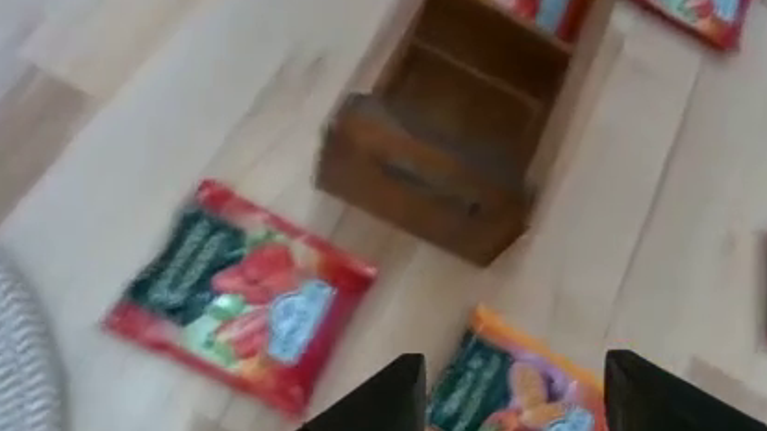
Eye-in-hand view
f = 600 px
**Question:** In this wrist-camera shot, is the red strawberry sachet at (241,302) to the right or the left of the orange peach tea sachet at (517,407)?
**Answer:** left

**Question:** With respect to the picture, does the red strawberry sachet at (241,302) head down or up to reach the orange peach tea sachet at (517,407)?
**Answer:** down

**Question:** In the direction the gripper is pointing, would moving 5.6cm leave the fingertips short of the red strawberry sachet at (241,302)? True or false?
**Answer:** True.

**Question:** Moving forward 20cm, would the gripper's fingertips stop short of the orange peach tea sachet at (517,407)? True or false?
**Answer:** False.

